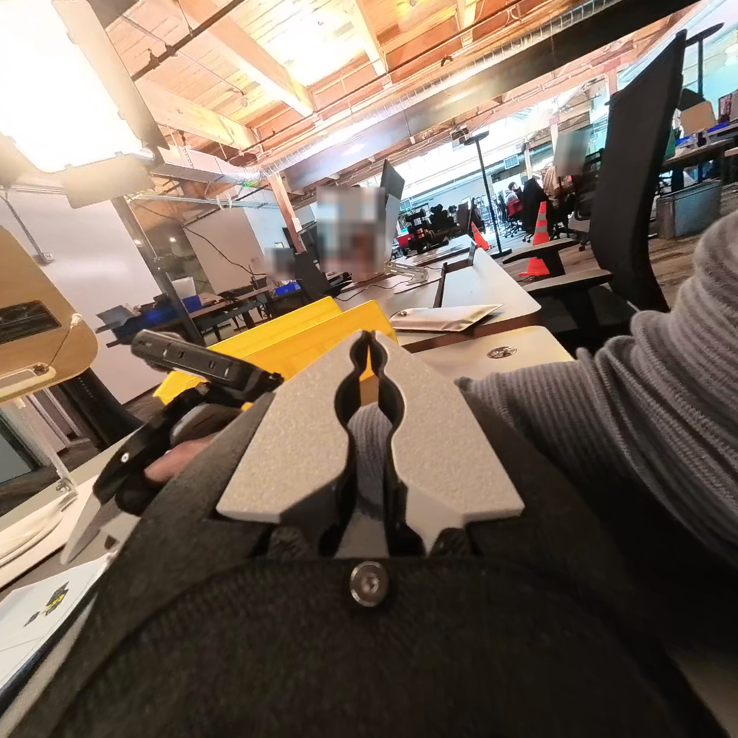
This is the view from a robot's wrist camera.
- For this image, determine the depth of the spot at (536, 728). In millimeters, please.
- ~38 millimeters
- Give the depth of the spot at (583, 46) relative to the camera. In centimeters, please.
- ~436.8 centimeters
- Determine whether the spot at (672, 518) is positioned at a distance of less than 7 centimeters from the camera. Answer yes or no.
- no
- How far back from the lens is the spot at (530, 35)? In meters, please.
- ~4.162 meters
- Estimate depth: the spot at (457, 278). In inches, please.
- ~37.8 inches
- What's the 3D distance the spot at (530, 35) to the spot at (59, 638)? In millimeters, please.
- ~6507 millimeters
